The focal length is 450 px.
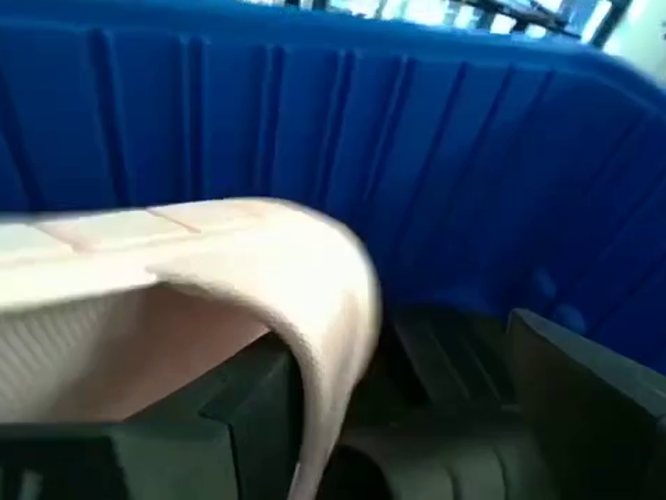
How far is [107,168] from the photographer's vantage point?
0.212 metres

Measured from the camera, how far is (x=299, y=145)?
23.8cm

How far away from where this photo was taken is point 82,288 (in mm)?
92

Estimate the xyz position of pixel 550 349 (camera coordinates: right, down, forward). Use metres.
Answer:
(0.041, 0.019, 0.082)

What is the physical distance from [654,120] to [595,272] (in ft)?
0.346

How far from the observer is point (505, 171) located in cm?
30.9

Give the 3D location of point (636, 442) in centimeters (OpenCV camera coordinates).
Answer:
(4.2, 2.7, 5.9)

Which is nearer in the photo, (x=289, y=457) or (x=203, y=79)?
(x=289, y=457)

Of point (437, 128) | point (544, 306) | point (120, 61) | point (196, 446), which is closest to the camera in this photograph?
point (196, 446)

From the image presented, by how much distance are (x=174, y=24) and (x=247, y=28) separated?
0.029 metres

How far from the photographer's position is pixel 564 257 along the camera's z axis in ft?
1.049

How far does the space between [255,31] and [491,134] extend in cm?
16.1

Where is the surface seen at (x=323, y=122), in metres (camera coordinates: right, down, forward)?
(-0.004, -0.066, 0.235)

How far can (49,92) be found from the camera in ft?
0.605

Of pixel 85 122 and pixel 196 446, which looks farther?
pixel 85 122

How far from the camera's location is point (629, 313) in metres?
0.284

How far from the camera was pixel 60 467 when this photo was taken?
0.126 feet

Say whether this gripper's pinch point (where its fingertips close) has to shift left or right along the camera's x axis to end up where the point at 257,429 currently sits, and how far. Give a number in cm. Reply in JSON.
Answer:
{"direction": "left", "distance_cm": 3.2}

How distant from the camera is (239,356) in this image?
0.268ft

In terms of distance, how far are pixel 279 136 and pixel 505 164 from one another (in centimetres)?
16.4

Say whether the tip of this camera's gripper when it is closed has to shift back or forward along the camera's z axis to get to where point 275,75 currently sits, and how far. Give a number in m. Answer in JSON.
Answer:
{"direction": "forward", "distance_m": 0.104}

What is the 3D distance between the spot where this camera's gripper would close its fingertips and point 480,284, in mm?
293

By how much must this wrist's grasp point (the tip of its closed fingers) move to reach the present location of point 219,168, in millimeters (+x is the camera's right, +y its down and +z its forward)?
(-76, -59, 122)

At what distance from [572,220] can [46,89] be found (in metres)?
0.311

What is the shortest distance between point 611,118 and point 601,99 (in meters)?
0.014

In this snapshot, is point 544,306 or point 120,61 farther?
point 544,306

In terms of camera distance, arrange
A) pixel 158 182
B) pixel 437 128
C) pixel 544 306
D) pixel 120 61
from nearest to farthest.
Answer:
pixel 120 61 < pixel 158 182 < pixel 437 128 < pixel 544 306
